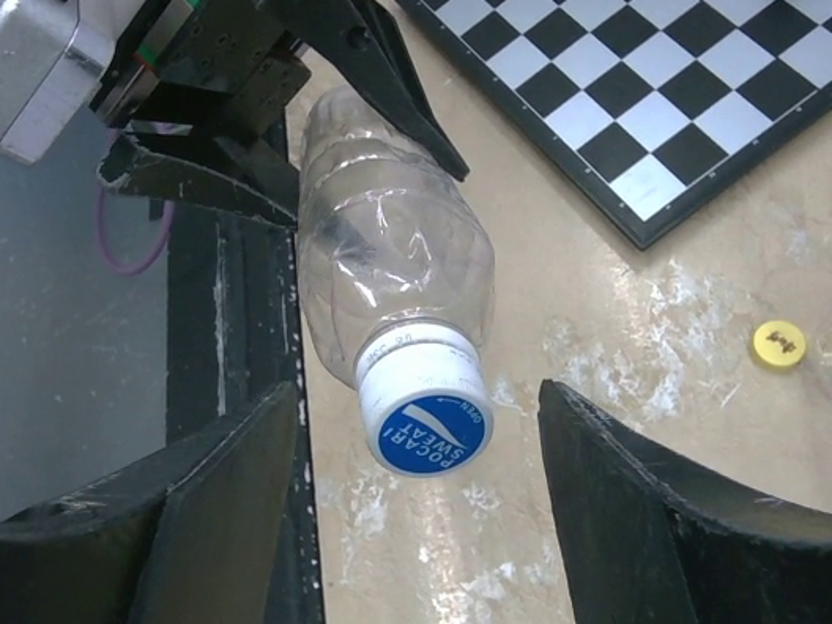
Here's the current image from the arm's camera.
Input: To shift a digital zoom from framing the yellow cap at (777, 342) to framing the white cap at (424, 399), which horizontal direction must the view pan in the image, left or right?
[a] left [b] right
Output: [a]
Input: Which side of the yellow cap at (777, 342) would I tap, right or left as seen in the image, to move it farther from the bottle at (396, 256)?
[a] left [b] right
Output: [a]
Input: To make 'the white cap at (424, 399) is ___ the camera than the yellow cap at (777, 342)' false, which would you put in the blank, closer to or farther from?
[a] closer to [b] farther from
Output: [b]
Input: If a cord tied at the lens exactly reached the bottle at (396, 256), would it be too short for the yellow cap at (777, 342)?
[a] no [b] yes
Output: [b]
